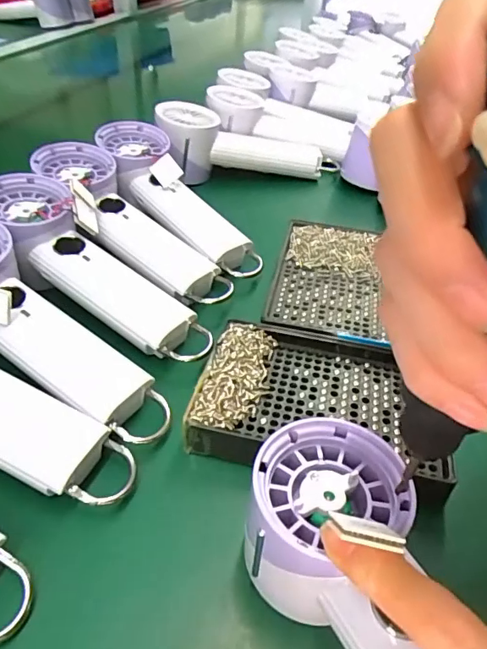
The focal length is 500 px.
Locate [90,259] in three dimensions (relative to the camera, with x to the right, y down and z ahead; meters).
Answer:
(-0.103, -0.044, 0.336)

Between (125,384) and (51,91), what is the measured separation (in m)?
1.094

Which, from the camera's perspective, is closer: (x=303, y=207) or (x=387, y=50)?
(x=303, y=207)

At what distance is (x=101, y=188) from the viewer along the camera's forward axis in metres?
0.386

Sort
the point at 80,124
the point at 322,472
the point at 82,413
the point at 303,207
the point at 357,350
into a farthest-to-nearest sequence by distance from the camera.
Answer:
the point at 80,124 > the point at 303,207 > the point at 357,350 > the point at 82,413 > the point at 322,472

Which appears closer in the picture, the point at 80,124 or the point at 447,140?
the point at 447,140

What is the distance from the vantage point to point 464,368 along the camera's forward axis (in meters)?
0.125

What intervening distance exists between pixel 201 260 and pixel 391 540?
25.7cm

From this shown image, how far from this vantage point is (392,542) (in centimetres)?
15.4

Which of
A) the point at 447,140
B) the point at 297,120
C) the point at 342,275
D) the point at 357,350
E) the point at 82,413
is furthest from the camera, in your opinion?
the point at 297,120

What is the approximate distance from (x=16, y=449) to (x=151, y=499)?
71 millimetres

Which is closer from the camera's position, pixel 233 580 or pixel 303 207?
pixel 233 580

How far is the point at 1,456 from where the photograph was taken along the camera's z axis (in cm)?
23.7

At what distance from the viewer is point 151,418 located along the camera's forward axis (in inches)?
11.08

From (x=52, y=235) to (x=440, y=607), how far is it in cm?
30.4

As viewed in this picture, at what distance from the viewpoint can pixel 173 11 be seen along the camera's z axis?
4.834 feet

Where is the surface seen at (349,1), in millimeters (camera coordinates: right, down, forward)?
(519, -1583, 2444)

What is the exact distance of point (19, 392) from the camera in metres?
0.261

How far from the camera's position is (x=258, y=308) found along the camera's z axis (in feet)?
1.259

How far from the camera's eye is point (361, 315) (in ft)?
1.138

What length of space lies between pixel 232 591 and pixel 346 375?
0.133 meters

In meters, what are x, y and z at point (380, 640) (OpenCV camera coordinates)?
(0.046, 0.106, 0.167)

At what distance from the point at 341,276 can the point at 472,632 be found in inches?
10.79
